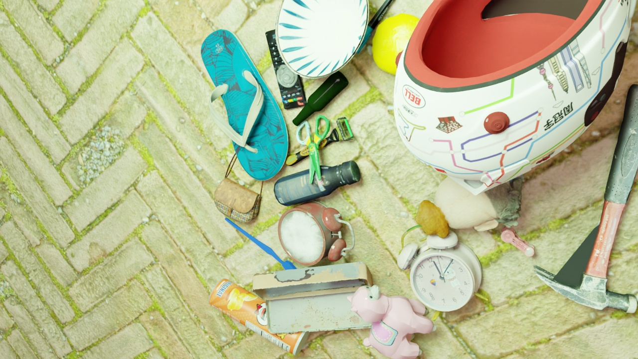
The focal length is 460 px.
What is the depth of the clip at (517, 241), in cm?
72.5
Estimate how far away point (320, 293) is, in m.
0.791
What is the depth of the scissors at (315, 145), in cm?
80.7
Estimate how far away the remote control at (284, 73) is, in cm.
81.7
